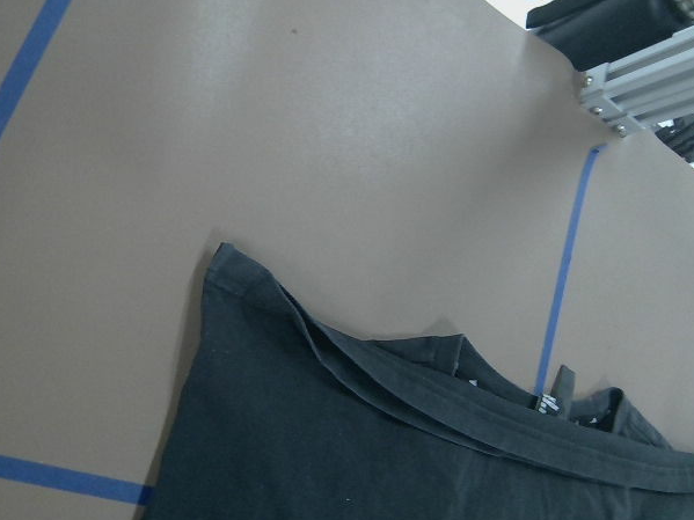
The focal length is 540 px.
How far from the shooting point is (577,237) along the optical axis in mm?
456

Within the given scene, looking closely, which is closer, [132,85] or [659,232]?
[132,85]

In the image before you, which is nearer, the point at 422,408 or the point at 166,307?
the point at 166,307

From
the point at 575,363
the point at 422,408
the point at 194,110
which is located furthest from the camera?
the point at 575,363

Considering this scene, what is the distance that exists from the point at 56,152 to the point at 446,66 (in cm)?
27.2

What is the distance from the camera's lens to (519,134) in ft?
1.42

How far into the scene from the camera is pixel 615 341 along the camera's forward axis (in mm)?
470

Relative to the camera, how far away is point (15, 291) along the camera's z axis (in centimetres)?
25.9

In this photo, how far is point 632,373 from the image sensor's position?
47.8cm

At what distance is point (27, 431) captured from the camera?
0.26m

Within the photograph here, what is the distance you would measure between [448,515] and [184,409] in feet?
0.65

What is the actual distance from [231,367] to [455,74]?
0.880ft

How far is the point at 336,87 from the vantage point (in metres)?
0.35

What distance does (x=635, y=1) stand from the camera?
0.42 meters

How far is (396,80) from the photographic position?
37.8cm

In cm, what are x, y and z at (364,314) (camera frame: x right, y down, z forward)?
(1.1, 3.6, 35.2)

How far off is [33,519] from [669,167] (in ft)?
1.91

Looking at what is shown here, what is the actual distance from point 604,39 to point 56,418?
1.579ft

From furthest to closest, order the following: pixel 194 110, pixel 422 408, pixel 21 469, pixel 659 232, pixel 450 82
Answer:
pixel 659 232 → pixel 450 82 → pixel 422 408 → pixel 194 110 → pixel 21 469

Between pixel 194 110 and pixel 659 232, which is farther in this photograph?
pixel 659 232

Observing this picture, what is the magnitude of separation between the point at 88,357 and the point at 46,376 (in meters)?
0.02

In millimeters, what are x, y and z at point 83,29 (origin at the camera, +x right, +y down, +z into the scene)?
(-139, -122, 282)

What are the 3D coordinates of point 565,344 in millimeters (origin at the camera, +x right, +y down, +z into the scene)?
(177, 69, 439)
